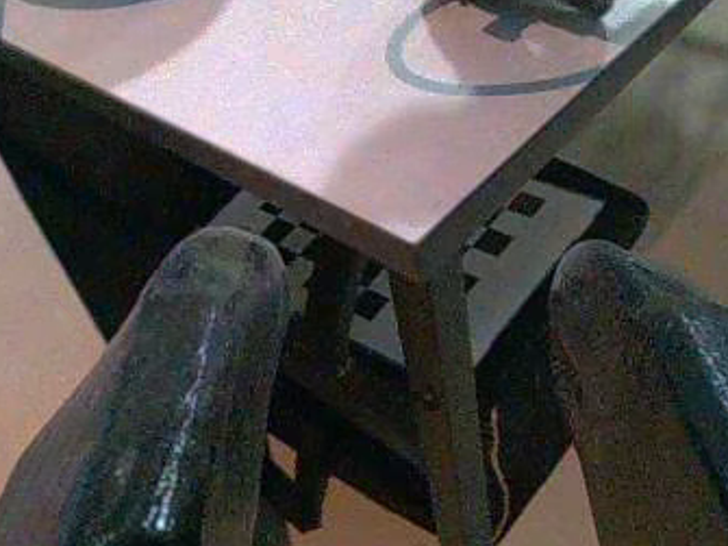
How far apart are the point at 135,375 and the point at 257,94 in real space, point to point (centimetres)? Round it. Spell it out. Twenty-six centimetres.
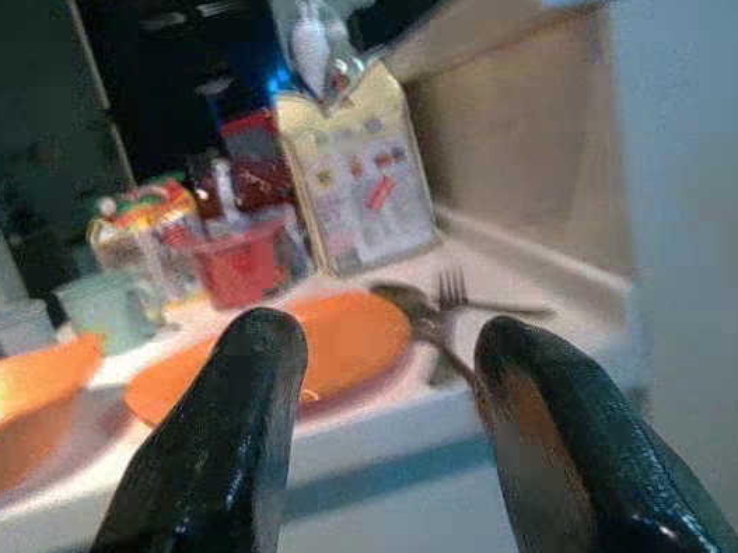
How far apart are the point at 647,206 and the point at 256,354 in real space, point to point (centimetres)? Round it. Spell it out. Thirty-two centimetres.
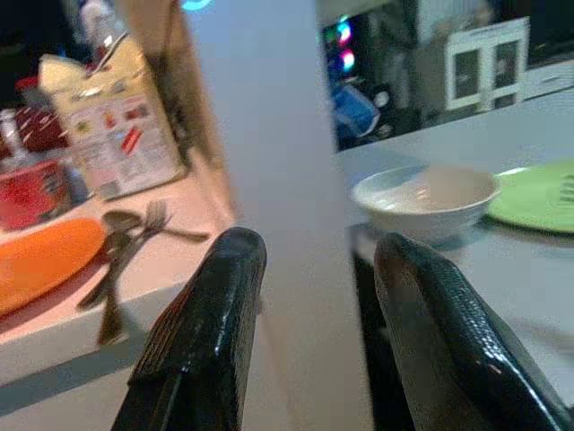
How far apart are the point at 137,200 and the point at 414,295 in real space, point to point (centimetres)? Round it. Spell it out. Fifty-three centimetres.
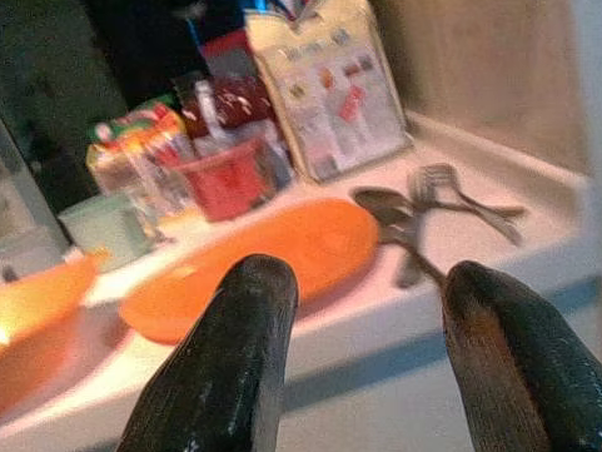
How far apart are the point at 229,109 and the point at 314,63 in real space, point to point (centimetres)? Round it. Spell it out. Fifteen centimetres.
